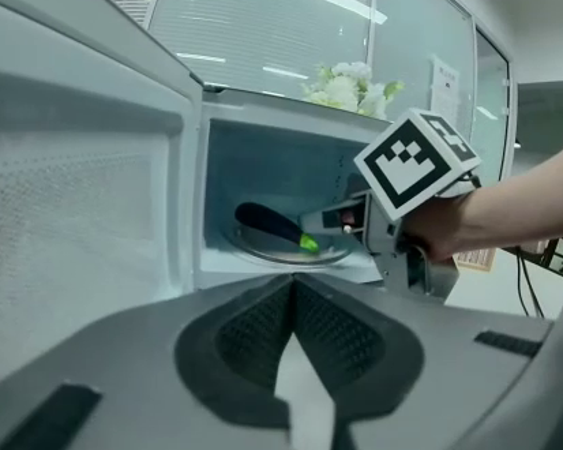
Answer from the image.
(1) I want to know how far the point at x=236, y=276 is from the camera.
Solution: Depth: 25.7 centimetres.
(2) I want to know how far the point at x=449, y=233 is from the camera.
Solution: Depth: 14.0 centimetres.
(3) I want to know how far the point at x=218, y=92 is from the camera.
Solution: Depth: 17.1 centimetres.
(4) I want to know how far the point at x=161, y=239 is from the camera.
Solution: Depth: 16.2 centimetres.
